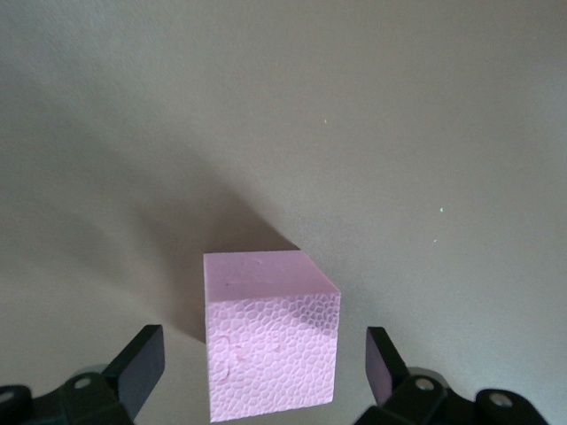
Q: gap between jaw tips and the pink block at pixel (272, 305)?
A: 3.2 centimeters.
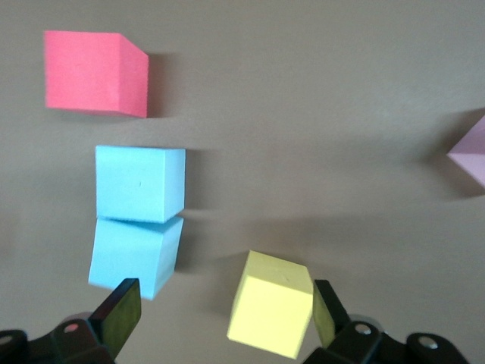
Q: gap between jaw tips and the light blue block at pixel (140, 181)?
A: 12.6 centimeters.
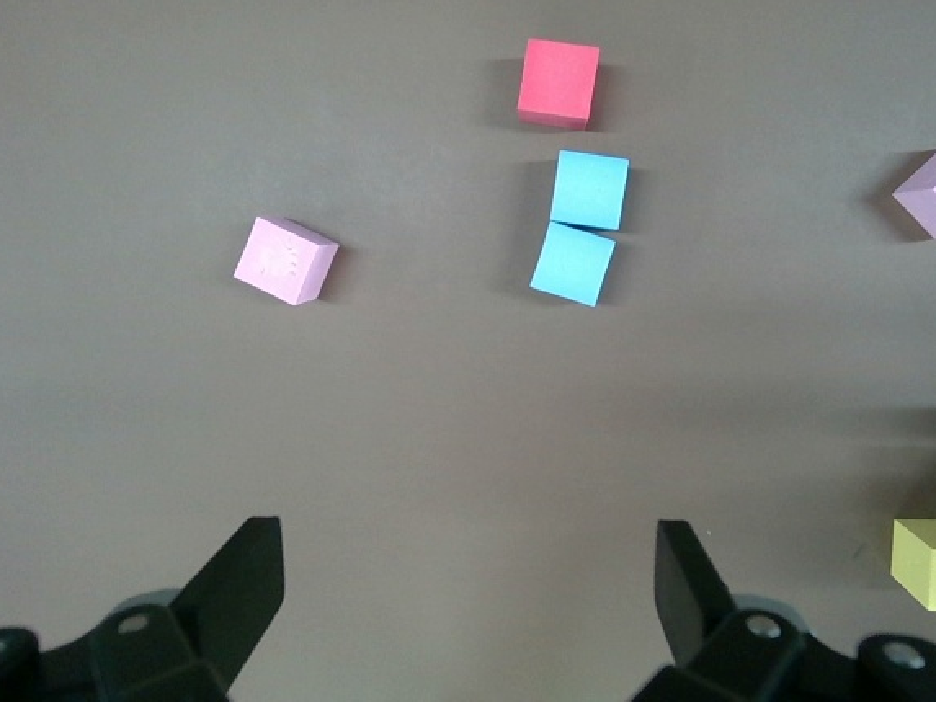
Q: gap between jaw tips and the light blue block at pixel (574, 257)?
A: 41.1 centimeters.
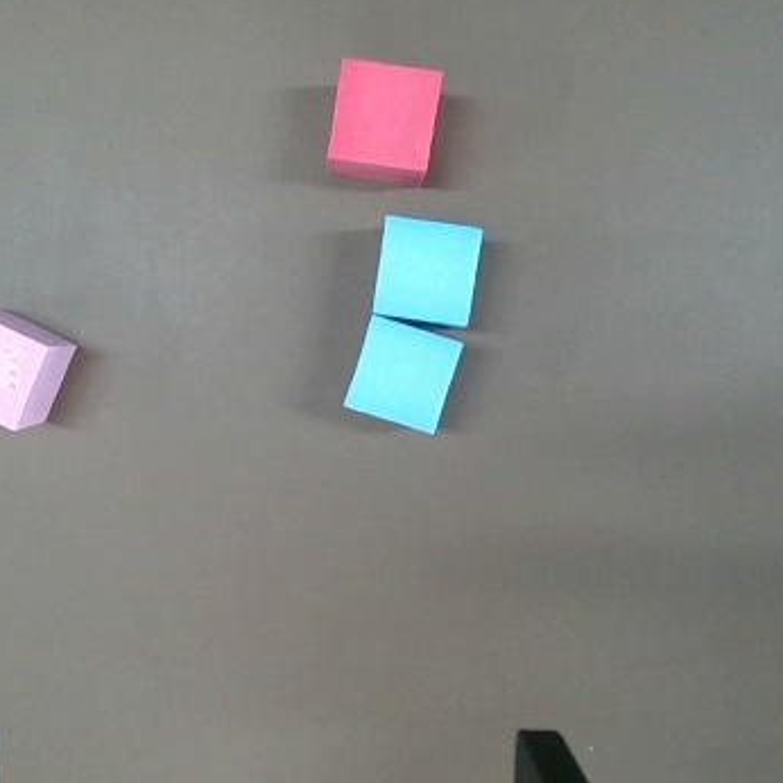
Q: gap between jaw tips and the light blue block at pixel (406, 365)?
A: 40.7 centimeters.
